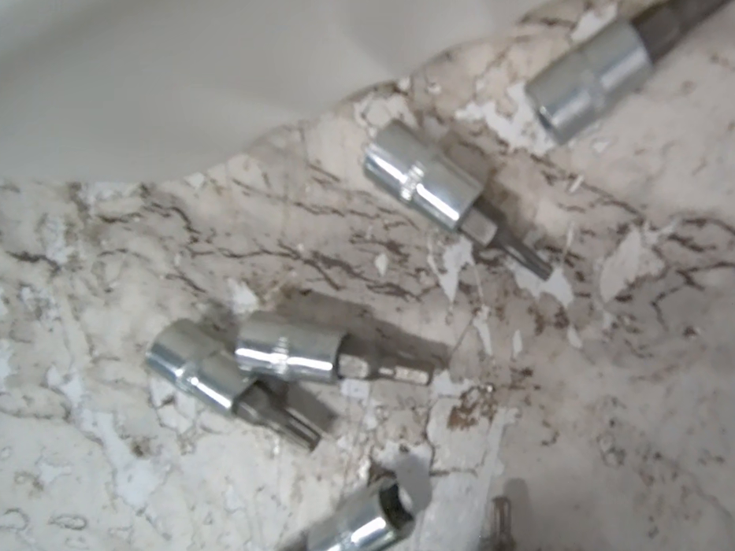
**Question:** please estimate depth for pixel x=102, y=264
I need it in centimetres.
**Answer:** Close to 12.1 centimetres.

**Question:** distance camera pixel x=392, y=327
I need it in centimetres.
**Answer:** The camera is 9.8 centimetres from pixel x=392, y=327.

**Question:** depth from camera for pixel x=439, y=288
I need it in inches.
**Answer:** Estimated at 3.7 inches.

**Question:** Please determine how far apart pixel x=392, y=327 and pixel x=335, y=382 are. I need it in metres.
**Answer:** About 0.014 metres.

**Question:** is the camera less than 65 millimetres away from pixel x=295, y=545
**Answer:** nope

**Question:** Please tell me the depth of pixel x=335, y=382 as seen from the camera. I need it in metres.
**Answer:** It's roughly 0.096 metres from the lens.

